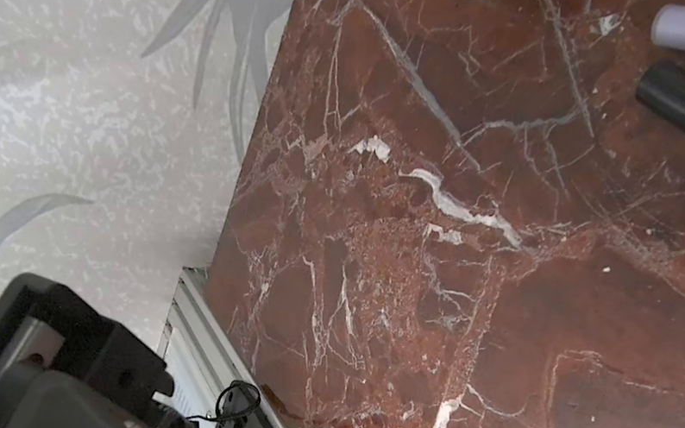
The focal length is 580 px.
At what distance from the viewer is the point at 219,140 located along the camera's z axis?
714 millimetres

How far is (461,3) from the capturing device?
0.43 metres

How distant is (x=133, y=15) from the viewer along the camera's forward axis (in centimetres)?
63.8

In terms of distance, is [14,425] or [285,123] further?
[285,123]

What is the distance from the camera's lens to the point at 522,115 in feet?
1.21

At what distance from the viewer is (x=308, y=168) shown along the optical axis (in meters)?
0.55

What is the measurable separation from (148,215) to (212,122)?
0.13 metres

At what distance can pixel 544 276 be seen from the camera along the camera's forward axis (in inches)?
12.90

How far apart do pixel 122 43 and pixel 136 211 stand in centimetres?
17.0

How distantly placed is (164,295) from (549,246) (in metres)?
0.55

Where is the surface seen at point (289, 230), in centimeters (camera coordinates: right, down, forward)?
(-5.1, 1.9, 56.0)

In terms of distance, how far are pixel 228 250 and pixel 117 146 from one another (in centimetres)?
16.0

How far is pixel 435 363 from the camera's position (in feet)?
1.23

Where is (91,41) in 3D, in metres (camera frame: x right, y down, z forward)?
(-0.254, -0.155, 0.627)

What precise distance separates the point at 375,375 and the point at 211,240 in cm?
39.2

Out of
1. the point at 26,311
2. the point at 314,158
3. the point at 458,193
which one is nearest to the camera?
the point at 26,311

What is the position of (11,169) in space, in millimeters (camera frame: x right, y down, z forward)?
(-347, -38, 625)

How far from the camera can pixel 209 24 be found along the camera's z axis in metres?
0.68

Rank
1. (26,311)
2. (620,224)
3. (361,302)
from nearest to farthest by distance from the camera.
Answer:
(26,311)
(620,224)
(361,302)

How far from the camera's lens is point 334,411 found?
45.0 cm

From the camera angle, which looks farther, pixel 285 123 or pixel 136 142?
pixel 136 142

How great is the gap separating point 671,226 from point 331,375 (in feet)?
0.89
